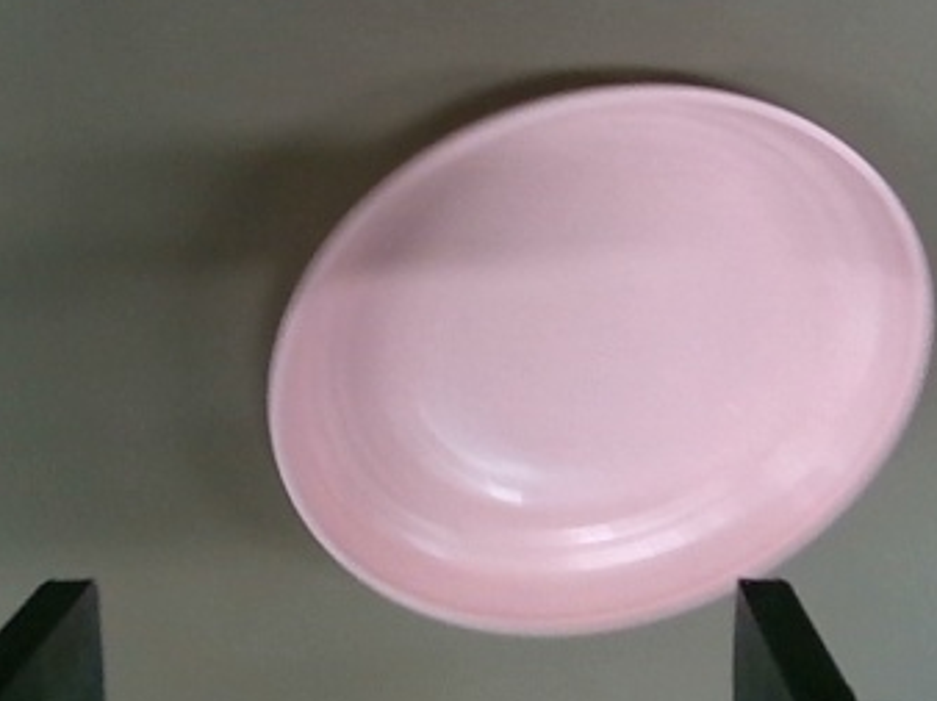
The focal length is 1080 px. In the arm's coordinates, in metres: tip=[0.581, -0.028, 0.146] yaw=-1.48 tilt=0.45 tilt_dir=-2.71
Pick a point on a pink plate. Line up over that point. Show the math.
Pink plate: pixel (602, 358)
Spot straight below the gripper: (358, 150)
Error right in the picture ≈ 0.070 m
Error up in the picture ≈ -0.079 m
Picture right, in the arm's axes = (cos(yaw), sin(yaw)) = (cos(-1.48), sin(-1.48)) = (0.091, -0.996)
Picture up, in the arm's axes = (-sin(yaw), cos(yaw)) = (0.996, 0.091)
Move = error right * picture right + error up * picture up = 0.070 * (0.091, -0.996) + (-0.079) * (0.996, 0.091) = (-0.072, -0.077) m
Target = tip + move = (0.581, -0.028) + (-0.072, -0.077) = (0.509, -0.105) m
Distance to move = sqrt((-0.072)^2 + (-0.077)^2) = 0.105 m
Already lined up (within 0.02 m)? 0.105 >= 0.02, so no
